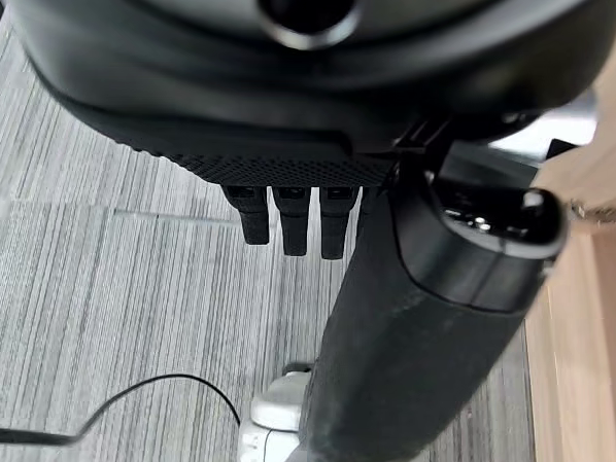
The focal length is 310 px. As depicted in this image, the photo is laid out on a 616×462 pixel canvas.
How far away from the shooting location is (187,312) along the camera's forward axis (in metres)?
0.54

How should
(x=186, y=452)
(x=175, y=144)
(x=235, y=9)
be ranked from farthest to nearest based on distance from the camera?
(x=186, y=452) → (x=175, y=144) → (x=235, y=9)

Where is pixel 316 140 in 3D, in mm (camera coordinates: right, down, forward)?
(2, -18, 63)

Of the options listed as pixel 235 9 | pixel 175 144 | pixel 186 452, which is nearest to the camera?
pixel 235 9

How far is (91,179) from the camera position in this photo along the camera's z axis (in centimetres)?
60.1

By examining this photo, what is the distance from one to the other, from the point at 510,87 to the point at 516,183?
0.057 feet

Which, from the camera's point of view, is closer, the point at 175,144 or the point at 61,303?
the point at 175,144

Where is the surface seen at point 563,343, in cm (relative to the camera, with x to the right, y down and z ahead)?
(43.0, 18.9, 49.4)

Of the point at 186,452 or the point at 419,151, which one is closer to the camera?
the point at 419,151

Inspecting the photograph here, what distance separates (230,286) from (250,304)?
4.9 cm

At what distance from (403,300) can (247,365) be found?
518mm

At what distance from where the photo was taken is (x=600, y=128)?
13.98 inches

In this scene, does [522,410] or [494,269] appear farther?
[522,410]

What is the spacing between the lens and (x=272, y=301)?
1.809 ft

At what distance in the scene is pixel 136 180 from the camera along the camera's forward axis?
60.7 cm

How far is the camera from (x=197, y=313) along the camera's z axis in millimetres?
540

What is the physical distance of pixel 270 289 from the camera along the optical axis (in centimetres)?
55.8

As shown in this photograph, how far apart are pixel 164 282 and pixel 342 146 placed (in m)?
0.56

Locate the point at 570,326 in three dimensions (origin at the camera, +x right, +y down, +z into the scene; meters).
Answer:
(0.446, 0.163, 0.501)

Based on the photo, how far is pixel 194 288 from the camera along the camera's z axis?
55.3 centimetres

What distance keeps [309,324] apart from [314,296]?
0.05 meters

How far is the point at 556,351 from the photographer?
493 millimetres
